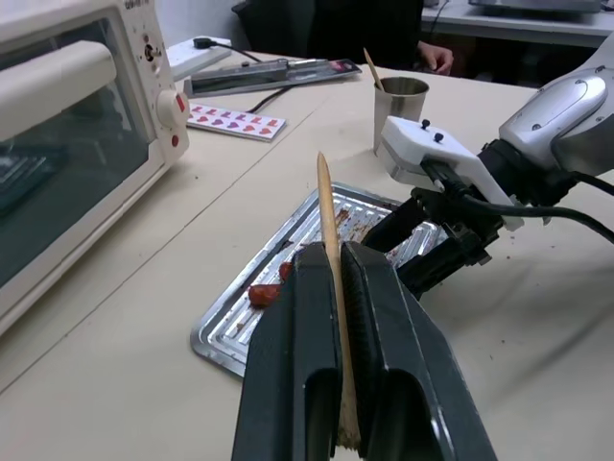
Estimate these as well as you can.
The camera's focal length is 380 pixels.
Query: For this photo, is the point at 297,191 or the point at 444,162 closer to the camera?
Result: the point at 444,162
Query: I'd like the distance from the camera to the point at 256,301.
Result: roughly 291 mm
Query: the point at 594,135 or the point at 584,269 nearer to camera
Result: the point at 594,135
Query: how far away is the point at 226,289 from the camera in this shot
Result: roughly 307 mm
Query: The point at 226,289 is how far from the point at 594,135?
Result: roughly 272 mm
Query: What distance separates the point at 193,214 from the point at 584,269?
Result: roughly 374 mm
Query: I'd like the distance from the camera to the point at 193,214.
Result: roughly 399 mm
